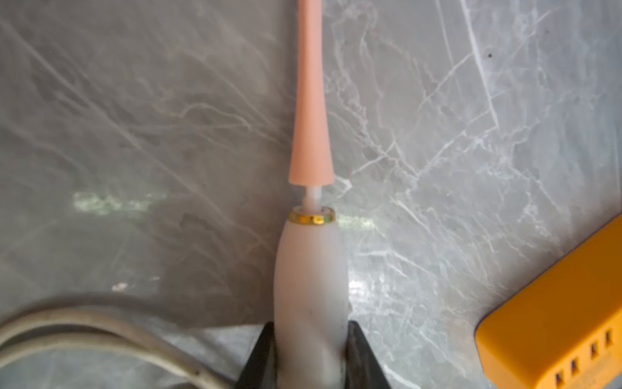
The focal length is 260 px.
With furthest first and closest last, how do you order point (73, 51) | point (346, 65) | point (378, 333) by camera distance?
point (378, 333) > point (346, 65) > point (73, 51)

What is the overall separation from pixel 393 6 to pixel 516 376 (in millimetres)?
160

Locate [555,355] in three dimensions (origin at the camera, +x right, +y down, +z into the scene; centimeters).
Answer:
(11.1, 6.8, 12.2)

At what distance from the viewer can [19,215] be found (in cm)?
7.2

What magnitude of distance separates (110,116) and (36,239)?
1.53 inches

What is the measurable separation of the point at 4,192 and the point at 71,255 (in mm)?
22

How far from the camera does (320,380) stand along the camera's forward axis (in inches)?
2.94

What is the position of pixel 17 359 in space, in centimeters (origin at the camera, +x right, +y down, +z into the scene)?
(-8.9, 4.7, 8.3)

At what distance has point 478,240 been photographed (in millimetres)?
127

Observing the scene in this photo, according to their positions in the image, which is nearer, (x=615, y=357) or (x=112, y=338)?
(x=112, y=338)

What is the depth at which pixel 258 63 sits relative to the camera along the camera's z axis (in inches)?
3.06

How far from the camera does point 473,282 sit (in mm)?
134

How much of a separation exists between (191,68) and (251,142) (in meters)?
0.03

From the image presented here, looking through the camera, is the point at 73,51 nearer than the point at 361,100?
Yes

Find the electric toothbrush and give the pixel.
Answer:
[310,278]

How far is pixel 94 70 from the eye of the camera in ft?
0.22

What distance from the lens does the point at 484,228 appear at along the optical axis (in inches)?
4.94

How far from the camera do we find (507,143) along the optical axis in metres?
0.12
